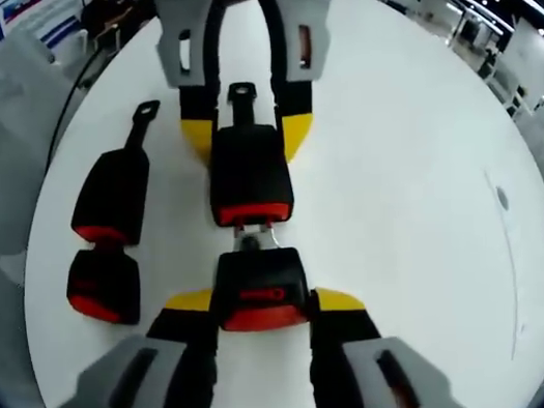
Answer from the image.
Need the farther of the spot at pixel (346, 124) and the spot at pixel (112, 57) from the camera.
The spot at pixel (112, 57)
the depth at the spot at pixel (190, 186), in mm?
160 mm
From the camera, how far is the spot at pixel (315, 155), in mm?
181 mm
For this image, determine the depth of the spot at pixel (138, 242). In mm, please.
132 mm
